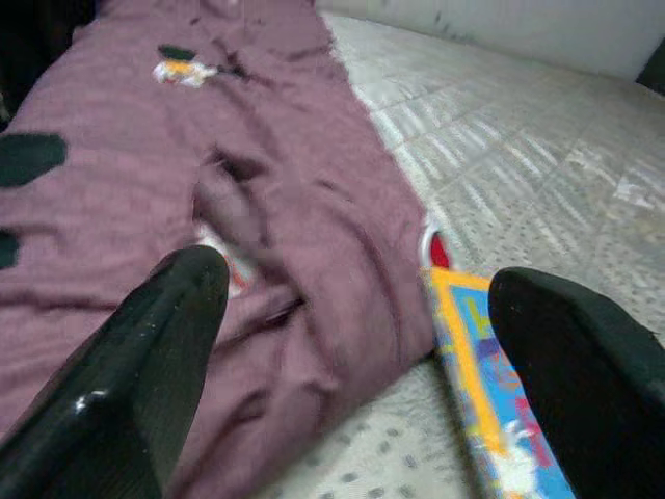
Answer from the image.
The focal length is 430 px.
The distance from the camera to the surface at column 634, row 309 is 424 millimeters.
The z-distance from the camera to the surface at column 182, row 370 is 74 millimeters.
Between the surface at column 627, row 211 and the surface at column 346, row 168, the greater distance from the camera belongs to the surface at column 627, row 211.
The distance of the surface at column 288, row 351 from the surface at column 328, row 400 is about 29 millimeters.
